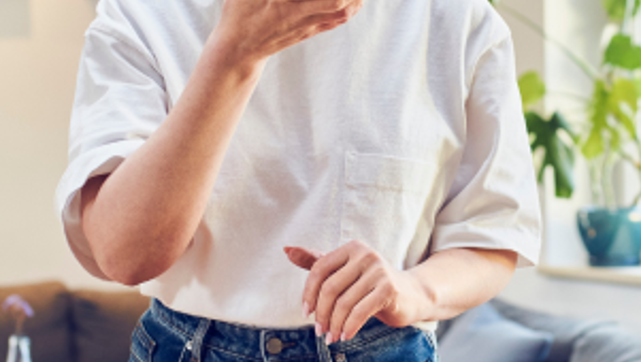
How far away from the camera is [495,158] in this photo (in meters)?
1.00

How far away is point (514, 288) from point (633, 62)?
1.10m

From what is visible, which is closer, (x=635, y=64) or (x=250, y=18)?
(x=250, y=18)

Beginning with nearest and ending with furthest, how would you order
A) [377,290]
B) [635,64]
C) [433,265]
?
[377,290]
[433,265]
[635,64]

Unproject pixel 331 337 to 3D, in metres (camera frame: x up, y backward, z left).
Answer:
(-0.09, -0.77, -0.01)

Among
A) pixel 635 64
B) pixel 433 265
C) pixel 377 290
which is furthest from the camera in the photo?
pixel 635 64

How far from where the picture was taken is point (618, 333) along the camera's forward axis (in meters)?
3.29

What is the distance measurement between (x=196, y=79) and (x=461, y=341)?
3000 millimetres

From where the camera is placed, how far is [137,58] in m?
0.99

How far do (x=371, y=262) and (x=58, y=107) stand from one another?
4487 mm

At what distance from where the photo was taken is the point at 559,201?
153 inches

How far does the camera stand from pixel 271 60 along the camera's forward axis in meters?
0.99

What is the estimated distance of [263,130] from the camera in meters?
0.98

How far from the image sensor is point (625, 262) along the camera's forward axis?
366 centimetres

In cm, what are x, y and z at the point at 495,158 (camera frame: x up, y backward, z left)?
(2, -100, -14)

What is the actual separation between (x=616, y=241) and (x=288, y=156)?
279 centimetres

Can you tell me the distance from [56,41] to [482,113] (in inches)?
167

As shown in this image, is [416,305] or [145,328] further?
[145,328]

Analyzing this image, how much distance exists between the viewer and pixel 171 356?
102 cm

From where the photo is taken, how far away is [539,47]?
387cm

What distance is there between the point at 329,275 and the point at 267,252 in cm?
21

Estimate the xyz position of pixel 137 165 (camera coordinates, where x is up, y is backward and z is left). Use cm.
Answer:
(1, -83, 12)

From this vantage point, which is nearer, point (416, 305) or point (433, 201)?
point (416, 305)
